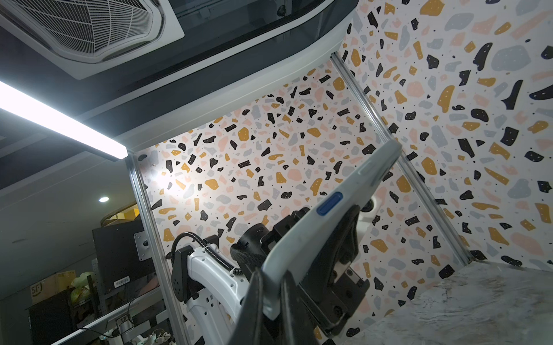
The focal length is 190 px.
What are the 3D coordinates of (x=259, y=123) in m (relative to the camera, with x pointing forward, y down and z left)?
(0.893, -0.204, 0.058)

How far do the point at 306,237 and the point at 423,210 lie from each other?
2.897 feet

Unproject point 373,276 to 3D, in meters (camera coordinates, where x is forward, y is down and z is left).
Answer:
(0.714, 0.361, -0.374)

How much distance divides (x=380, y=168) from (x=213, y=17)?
247.2cm

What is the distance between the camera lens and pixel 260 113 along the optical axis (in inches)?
35.71

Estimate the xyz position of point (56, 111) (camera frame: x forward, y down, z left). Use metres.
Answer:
(0.523, -0.152, 0.585)

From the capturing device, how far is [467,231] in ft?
2.18

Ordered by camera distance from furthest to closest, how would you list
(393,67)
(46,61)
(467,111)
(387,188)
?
(46,61), (387,188), (393,67), (467,111)

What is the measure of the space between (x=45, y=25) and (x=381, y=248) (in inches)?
83.32

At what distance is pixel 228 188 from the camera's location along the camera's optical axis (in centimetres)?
81.8

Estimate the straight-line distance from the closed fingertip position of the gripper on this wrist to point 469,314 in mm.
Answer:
681

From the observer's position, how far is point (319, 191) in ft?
2.64

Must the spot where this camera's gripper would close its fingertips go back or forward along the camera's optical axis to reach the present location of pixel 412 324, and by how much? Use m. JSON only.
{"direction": "forward", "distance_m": 0.441}

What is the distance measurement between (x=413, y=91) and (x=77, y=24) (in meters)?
1.91

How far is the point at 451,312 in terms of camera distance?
50.9cm

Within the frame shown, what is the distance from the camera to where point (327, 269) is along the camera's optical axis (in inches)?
6.02

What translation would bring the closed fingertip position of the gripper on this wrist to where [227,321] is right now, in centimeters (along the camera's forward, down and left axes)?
(31.2, 24.6, 9.5)

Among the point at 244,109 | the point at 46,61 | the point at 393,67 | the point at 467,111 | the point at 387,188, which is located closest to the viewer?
the point at 467,111

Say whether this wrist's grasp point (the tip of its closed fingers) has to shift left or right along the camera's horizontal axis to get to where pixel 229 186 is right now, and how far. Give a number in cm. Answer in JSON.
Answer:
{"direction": "left", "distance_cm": 18.0}

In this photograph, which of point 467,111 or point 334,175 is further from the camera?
point 334,175

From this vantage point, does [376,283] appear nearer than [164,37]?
Yes

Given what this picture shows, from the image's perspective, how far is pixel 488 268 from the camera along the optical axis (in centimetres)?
58.9

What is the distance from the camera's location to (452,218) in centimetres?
69.9

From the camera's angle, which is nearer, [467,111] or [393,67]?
[467,111]

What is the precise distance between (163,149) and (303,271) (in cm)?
92.0

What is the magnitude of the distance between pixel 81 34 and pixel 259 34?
53.74 inches

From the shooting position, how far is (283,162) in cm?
84.2
